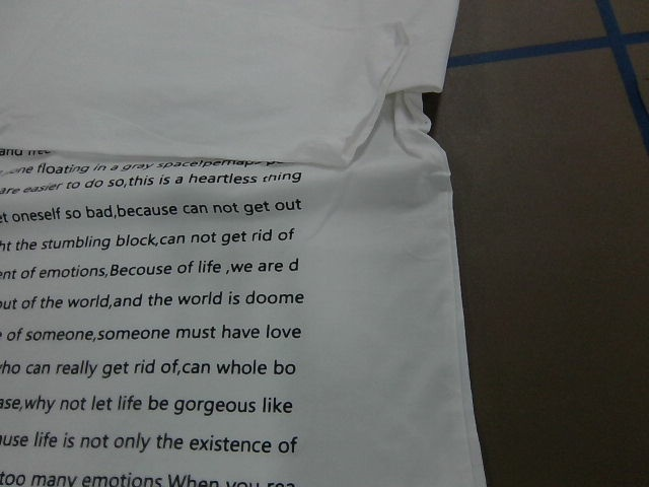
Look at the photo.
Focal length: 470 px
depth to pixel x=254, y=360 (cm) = 30.0
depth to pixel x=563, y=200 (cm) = 31.2
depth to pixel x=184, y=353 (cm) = 30.7
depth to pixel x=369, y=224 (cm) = 32.5
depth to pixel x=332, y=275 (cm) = 31.5
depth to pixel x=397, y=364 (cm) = 28.9
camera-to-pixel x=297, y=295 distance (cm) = 31.3
